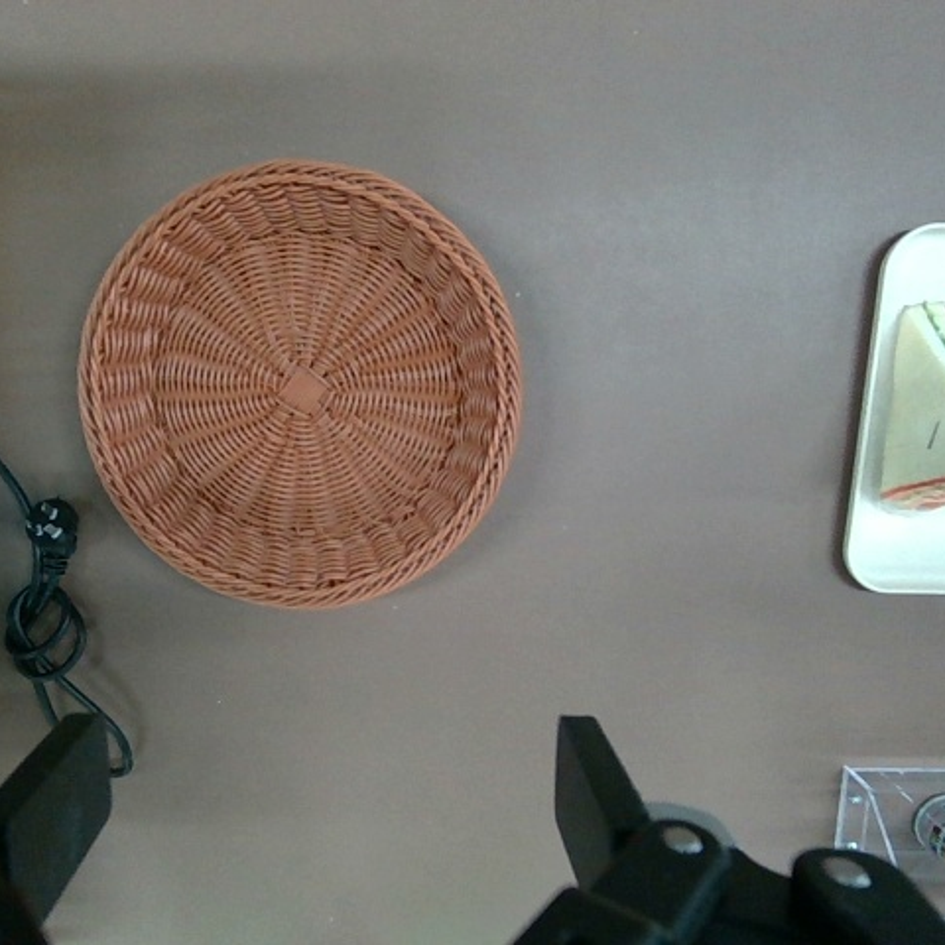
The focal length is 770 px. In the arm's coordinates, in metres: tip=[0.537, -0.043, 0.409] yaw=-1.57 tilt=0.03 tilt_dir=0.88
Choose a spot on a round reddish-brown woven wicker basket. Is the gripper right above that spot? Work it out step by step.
Round reddish-brown woven wicker basket: pixel (300, 369)
Where the gripper would land: (389, 476)
Error right in the image ≈ -0.062 m
Error up in the image ≈ 0.078 m
Image right, in the arm's axes = (cos(yaw), sin(yaw)) = (cos(-1.57), sin(-1.57)) = (0.001, -1.000)
Image up, in the arm's axes = (-sin(yaw), cos(yaw)) = (1.000, 0.001)
Move = error right × image right + error up × image up = -0.062 × (0.001, -1.000) + 0.078 × (1.000, 0.001) = (0.078, 0.062) m
Target = tip + move = (0.537, -0.043) + (0.078, 0.062) = (0.615, 0.019) m
Length of the move = √(0.078² + 0.062²) = 0.100 m
Lined up (within 0.02 m)? 0.100 ≥ 0.02, so no
